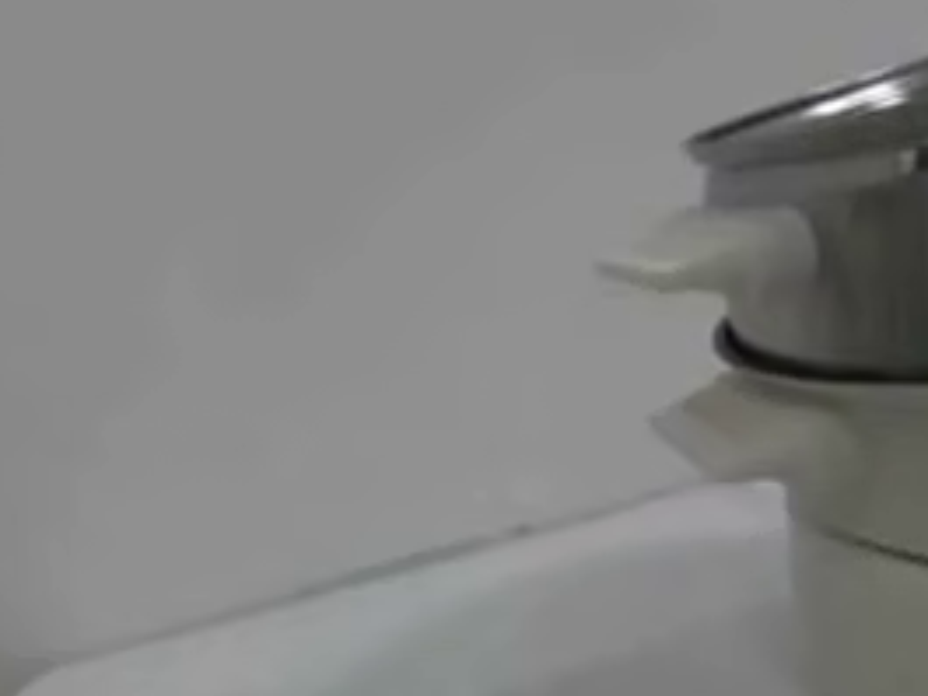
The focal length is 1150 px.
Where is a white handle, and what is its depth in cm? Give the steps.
Pixel: (719, 250)
Opposite edges: (632, 250), (814, 257)
Span in the image = sqrt((814 - 632)^2 + (257 - 250)^2) = 182 px
Real span: about 5.7 cm
Depth = focal length * real span / span in the image = 1150 * 5.7 / 182 = 36.0 cm
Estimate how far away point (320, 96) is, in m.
0.656
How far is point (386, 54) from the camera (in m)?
0.652
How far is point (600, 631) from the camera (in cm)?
56.5
